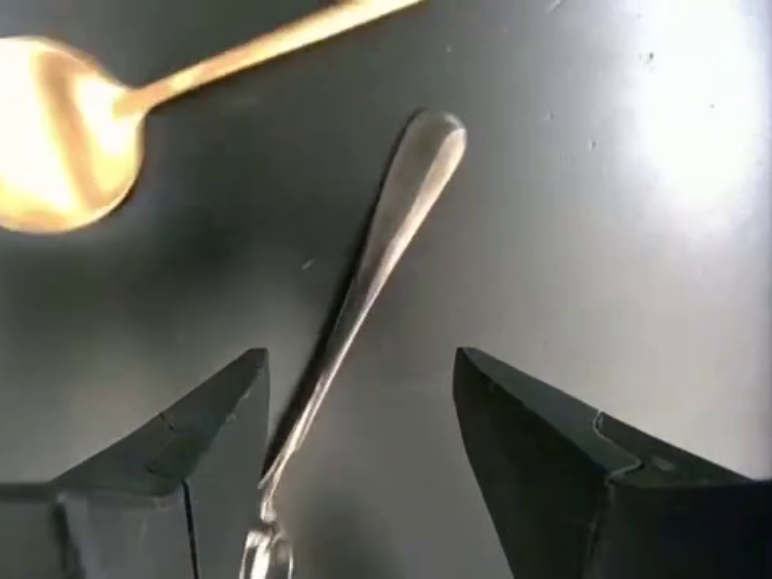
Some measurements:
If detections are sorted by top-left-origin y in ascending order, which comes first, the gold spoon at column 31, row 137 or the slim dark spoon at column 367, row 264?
The gold spoon
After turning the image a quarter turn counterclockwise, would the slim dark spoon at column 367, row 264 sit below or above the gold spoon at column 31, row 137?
Above
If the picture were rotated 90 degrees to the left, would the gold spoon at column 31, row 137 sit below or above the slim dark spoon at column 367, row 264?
Below
